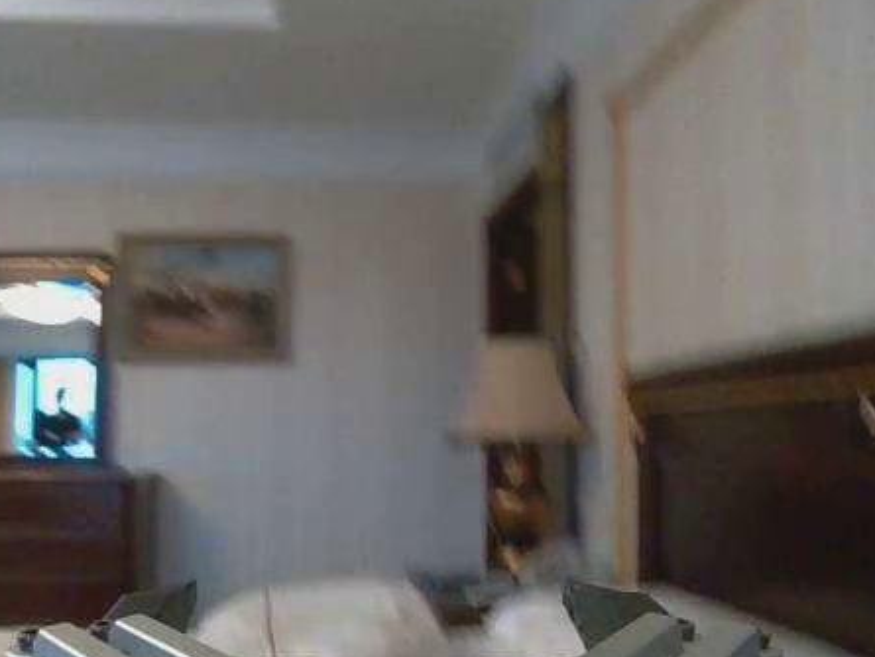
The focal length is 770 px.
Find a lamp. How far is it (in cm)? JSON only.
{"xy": [518, 404], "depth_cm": 229.0}
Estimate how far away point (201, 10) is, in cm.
268.4
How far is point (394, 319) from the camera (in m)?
3.703
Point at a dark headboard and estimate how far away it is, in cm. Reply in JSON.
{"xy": [779, 512], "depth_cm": 141.2}
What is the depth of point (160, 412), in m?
3.615
